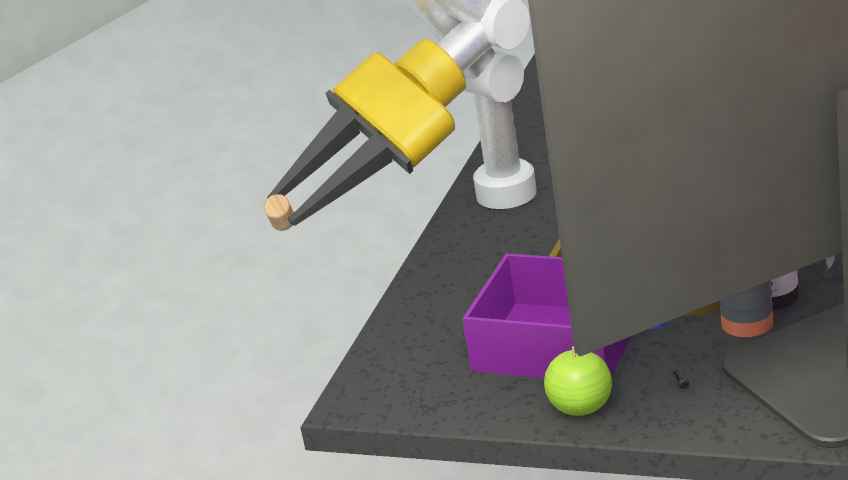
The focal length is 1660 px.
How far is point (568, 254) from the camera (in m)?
1.285
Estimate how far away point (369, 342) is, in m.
1.644
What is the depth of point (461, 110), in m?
4.311
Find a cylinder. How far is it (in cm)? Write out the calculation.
Position in the image: (278, 212)
Opposite edges: (271, 196), (287, 228)
Apparent size = √((287 − 271)² + (228 − 196)²) = 36 px
Real size ≈ 3.6 cm
Depth = focal length × real size ÷ apparent size = 1660 × 3.6 ÷ 36 = 166.0 cm
